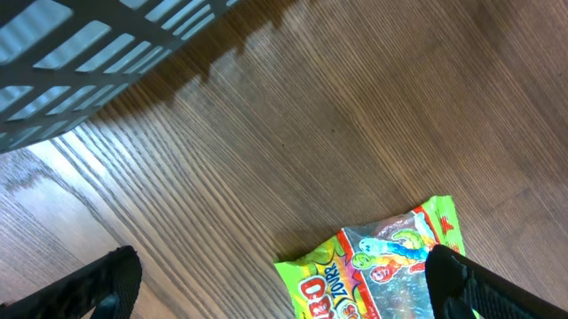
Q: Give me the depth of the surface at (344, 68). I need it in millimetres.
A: That's 246 millimetres.
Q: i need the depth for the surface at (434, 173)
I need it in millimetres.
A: It's about 268 millimetres away.
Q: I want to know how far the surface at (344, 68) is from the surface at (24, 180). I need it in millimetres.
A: Straight line: 293 millimetres.
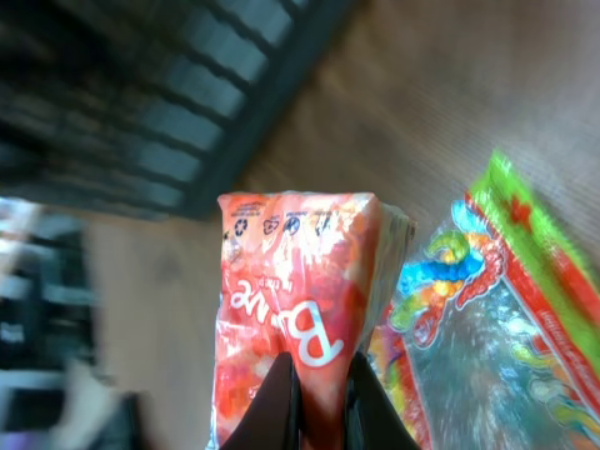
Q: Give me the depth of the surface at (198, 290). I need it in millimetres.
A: That's 409 millimetres.
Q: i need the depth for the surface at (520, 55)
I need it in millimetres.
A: It's about 222 millimetres away.
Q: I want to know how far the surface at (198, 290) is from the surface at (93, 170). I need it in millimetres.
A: Straight line: 147 millimetres.
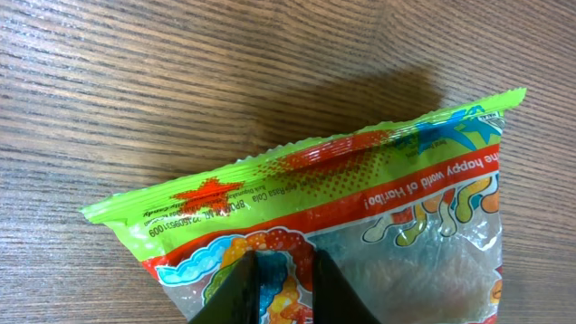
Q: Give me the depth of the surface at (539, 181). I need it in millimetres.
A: That's 158 millimetres.
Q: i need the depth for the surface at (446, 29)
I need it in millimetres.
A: It's about 114 millimetres away.
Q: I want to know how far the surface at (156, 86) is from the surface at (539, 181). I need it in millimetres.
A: Straight line: 193 millimetres.
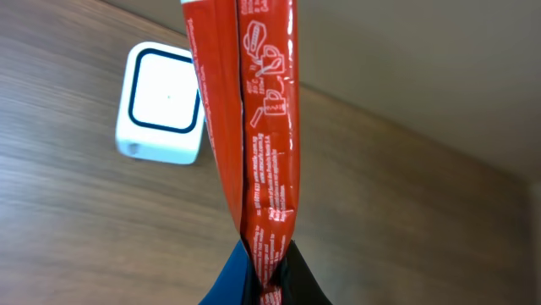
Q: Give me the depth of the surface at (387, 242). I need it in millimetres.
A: That's 455 millimetres.
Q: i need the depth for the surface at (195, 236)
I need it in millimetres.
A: It's about 350 millimetres away.
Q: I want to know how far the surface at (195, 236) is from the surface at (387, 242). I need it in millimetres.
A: Straight line: 313 millimetres.
